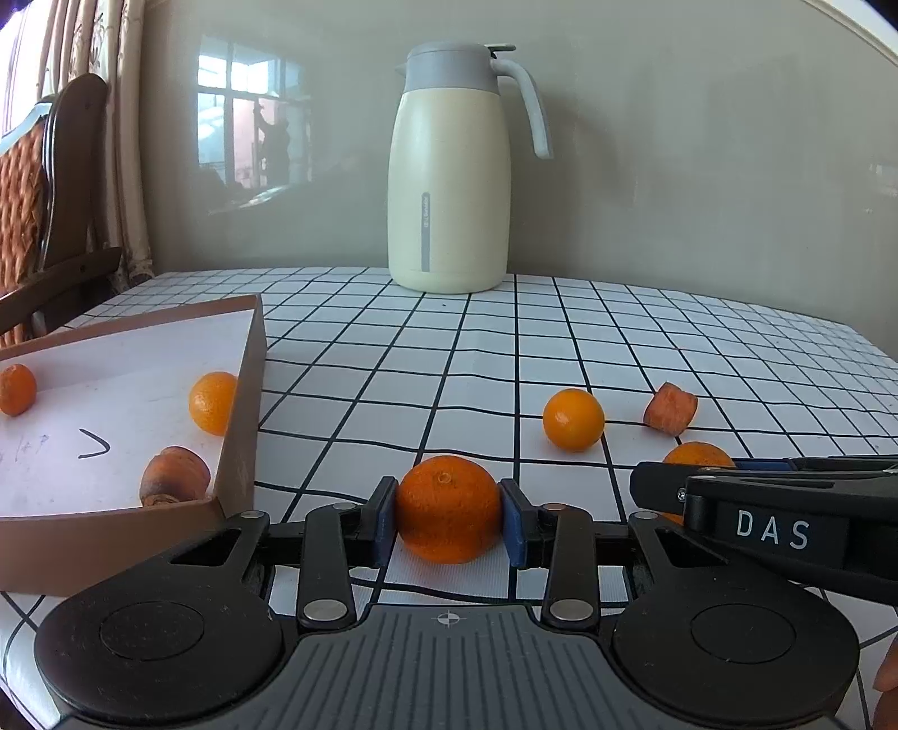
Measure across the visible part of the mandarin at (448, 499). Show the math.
True size ≈ 3.6 cm
Edges: (448, 455), (450, 564)
Size in the image = √((450 − 448)² + (564 − 455)²) = 109 px
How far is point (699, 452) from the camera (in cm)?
15.1
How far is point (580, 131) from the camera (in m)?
0.44
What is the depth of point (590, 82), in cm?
40.3
